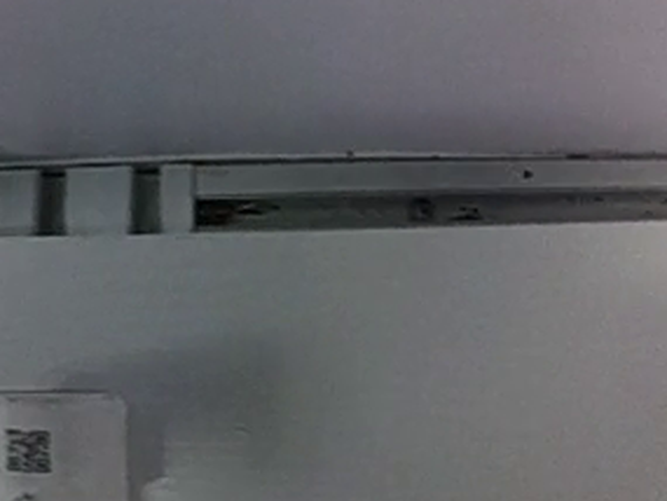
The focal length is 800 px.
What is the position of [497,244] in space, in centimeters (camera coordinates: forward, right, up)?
(21.7, 4.5, 0.1)

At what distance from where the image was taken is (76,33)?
0.514 ft

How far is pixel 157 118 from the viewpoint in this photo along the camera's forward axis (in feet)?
0.657

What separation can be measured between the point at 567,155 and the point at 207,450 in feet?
0.436

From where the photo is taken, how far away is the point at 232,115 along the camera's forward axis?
0.201 m

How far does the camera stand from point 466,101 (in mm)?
196

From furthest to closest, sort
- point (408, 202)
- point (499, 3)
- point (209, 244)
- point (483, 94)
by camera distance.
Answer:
point (408, 202) → point (209, 244) → point (483, 94) → point (499, 3)

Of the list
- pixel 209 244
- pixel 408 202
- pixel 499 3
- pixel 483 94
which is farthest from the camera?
pixel 408 202

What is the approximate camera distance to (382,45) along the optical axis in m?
0.167

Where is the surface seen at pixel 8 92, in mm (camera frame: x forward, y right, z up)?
(183, -80, 39)

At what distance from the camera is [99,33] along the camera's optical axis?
0.157 meters

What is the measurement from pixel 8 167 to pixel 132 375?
79 millimetres

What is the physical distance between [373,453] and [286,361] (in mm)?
33

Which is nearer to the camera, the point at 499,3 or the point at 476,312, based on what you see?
the point at 499,3

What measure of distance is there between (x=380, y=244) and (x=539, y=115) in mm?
55

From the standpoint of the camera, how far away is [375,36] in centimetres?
16.3

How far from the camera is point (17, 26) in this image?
0.499ft

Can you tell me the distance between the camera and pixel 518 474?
8.13 inches

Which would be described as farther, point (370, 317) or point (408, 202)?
point (408, 202)

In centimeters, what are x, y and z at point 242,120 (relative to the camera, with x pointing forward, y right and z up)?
(20.3, -2.4, 3.4)

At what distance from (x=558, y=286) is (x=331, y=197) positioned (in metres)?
0.071

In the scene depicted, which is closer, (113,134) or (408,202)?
(113,134)
